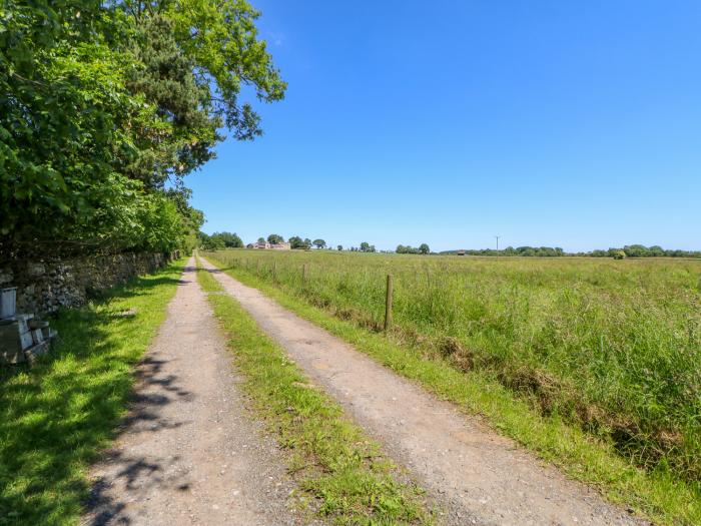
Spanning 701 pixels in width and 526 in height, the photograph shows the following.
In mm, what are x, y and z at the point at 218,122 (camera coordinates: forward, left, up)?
(18672, 7537, 8025)

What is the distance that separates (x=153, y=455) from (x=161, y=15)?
1876 cm

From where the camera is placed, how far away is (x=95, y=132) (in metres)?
4.27

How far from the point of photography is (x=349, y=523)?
2625 mm

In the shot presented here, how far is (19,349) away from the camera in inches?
211

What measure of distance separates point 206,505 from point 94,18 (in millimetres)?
6064

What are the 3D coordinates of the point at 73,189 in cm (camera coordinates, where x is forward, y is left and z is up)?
(559, 475, 125)

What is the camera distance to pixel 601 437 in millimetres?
4023

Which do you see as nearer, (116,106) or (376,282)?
(116,106)

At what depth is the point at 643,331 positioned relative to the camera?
5207mm

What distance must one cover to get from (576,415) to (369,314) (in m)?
6.06

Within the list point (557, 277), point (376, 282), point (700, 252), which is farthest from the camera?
point (700, 252)

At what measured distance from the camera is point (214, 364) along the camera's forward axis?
6.25 meters

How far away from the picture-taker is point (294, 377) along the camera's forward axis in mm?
5434

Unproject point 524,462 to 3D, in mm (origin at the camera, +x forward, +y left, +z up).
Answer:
(3518, -1873, -2149)

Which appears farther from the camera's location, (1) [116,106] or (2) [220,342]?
(2) [220,342]

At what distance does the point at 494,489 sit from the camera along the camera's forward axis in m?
3.09

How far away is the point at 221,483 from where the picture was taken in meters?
3.06

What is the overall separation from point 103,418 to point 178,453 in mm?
1361

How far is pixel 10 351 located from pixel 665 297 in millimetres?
12214

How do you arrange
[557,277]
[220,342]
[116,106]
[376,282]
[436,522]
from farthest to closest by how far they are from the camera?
1. [557,277]
2. [376,282]
3. [220,342]
4. [116,106]
5. [436,522]

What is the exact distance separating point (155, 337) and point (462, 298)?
769cm
